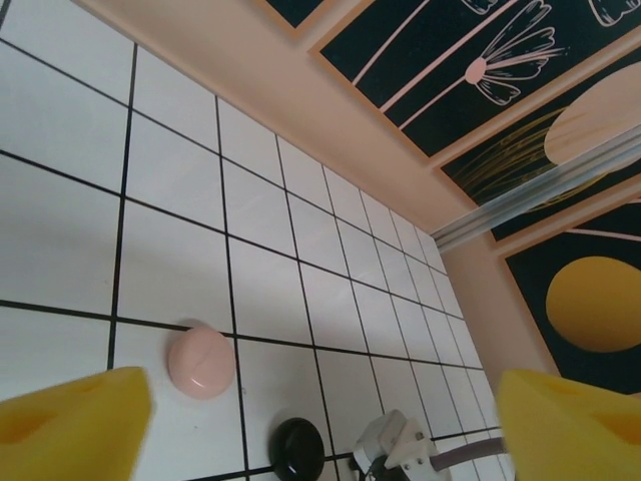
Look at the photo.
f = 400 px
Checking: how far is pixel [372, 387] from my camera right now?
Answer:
442 millimeters
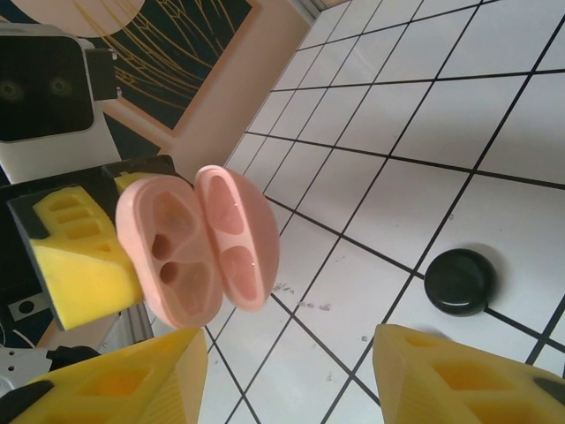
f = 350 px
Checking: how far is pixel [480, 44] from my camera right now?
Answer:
356 millimeters
